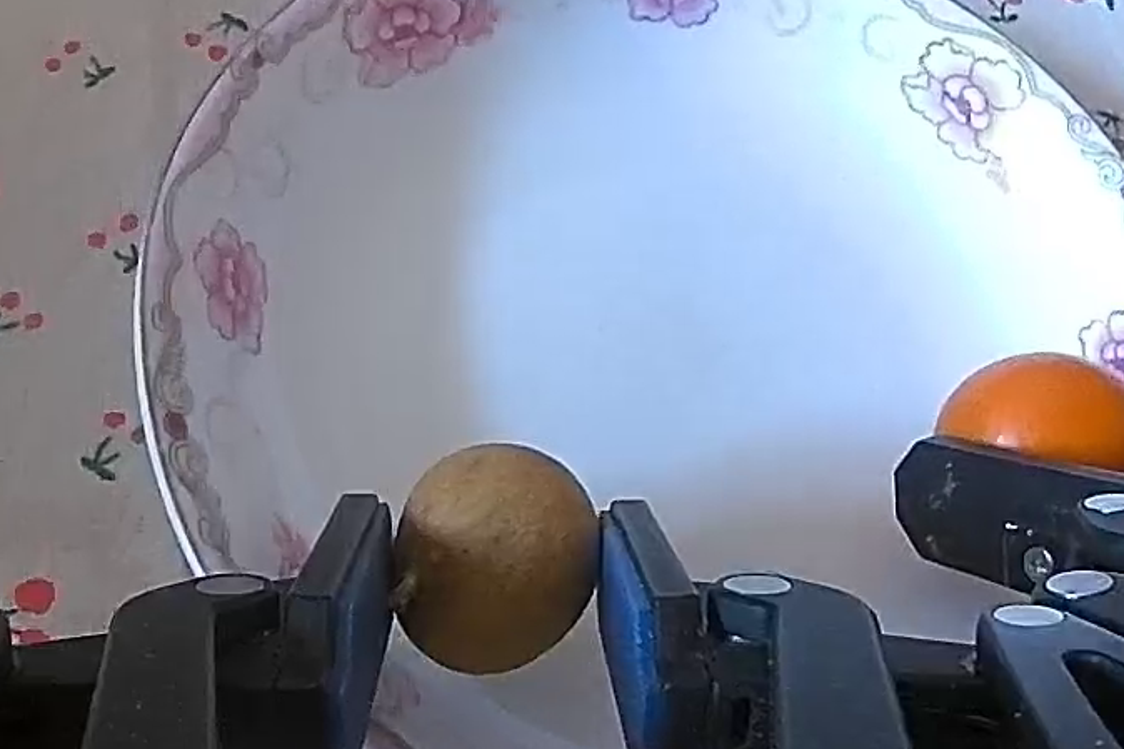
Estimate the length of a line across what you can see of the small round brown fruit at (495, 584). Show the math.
True span ~ 2.8 cm
Endpoints: (495, 444), (495, 673)
Span in pixels = 673 - 444 = 229 px
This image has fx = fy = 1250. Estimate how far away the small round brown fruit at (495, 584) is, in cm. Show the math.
Distance from the camera = focal length * true span / span in pixels = 1250 * 2.8 / 229 = 15.3 cm
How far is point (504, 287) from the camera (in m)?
0.225
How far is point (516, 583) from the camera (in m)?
0.143
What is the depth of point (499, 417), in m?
0.210
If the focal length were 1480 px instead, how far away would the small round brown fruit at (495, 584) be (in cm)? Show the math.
Distance from the camera = focal length * true span / span in pixels = 1480 * 2.8 / 229 = 18.1 cm
